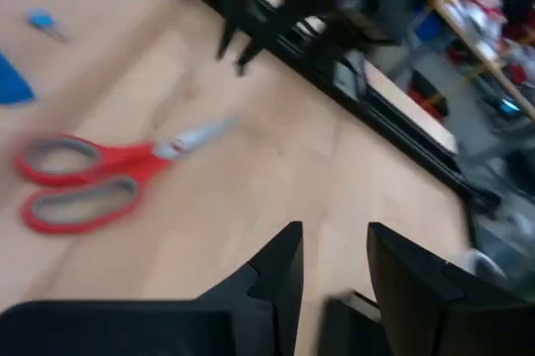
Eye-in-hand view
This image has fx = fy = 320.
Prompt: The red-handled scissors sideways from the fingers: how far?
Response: Approximately 0.149 m left.

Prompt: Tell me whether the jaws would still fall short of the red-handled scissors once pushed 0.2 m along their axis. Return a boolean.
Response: false

